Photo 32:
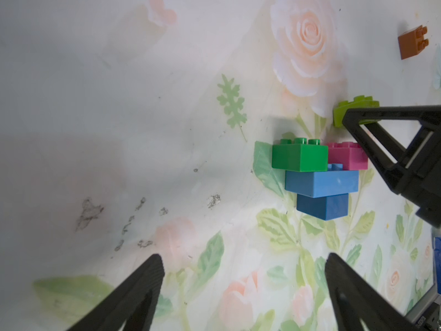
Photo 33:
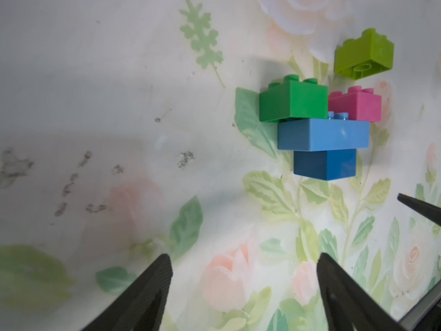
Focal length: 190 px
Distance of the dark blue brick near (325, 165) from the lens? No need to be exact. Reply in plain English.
131 mm from the camera.
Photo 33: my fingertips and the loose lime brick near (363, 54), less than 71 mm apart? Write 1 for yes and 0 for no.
0
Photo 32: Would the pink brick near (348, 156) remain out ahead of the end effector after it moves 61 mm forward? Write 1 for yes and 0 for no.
1
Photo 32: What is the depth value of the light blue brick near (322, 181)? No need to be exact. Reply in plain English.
Around 149 mm.
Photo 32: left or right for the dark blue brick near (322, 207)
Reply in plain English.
The answer is right.
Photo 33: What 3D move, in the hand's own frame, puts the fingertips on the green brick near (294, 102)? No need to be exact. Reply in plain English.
The move is 28 mm right, 67 mm up and 50 mm forward.
